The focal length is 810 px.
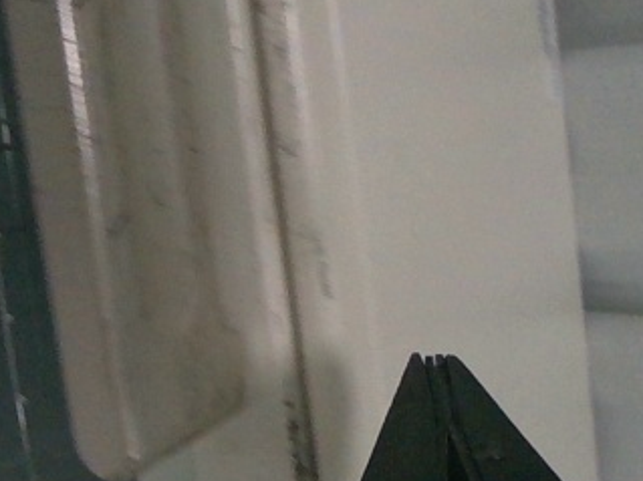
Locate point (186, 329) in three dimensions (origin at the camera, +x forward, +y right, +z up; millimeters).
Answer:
(117, -19, -13)

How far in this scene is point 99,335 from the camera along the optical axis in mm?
105

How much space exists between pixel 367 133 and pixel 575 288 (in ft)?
0.595

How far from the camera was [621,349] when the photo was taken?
0.303 metres

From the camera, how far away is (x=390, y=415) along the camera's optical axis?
87 mm

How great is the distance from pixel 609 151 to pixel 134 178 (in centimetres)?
22.3

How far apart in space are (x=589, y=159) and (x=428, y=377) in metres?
0.222

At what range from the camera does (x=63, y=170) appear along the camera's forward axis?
10.3 cm

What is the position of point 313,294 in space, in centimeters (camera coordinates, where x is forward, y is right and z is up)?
(12.6, -0.1, -0.8)

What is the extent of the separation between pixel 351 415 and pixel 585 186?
19.6 cm

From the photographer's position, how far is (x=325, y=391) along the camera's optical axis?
12.8 cm

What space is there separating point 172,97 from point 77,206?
0.023m

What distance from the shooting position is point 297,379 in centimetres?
12.9

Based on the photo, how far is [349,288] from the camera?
13.1 centimetres

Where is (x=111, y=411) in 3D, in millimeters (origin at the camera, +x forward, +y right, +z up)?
(106, -27, -22)

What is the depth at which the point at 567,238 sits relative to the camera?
0.939 ft

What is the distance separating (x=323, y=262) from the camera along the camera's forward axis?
12.5 centimetres

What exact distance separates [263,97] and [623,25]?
214 mm
